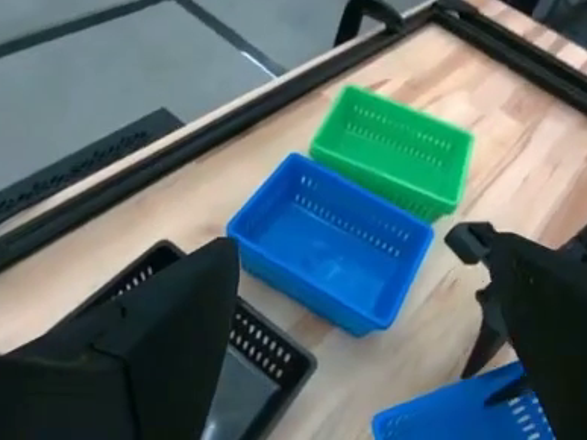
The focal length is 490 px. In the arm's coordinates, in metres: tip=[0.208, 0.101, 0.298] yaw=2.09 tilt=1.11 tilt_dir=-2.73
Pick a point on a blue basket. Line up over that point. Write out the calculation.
Blue basket: at (332, 243)
Where the gripper would land: below the picture
Offset right in the picture: about 0.069 m
Offset up in the picture: about 0.218 m
Picture right, in the arm's axes = (cos(yaw), sin(yaw)) = (cos(2.09), sin(2.09)) = (-0.496, 0.868)
Picture up, in the arm's axes = (-sin(yaw), cos(yaw)) = (-0.868, -0.496)
Move = offset right * picture right + offset up * picture up = 0.069 * (-0.496, 0.868) + 0.218 * (-0.868, -0.496) = (-0.223, -0.048) m
New position = tip + move = (0.208, 0.101) + (-0.223, -0.048) = (-0.015, 0.053) m
Distance to move = sqrt((-0.223)^2 + (-0.048)^2) = 0.228 m
Lined up to begin with (within 0.02 m)? 0.228 >= 0.02, so no
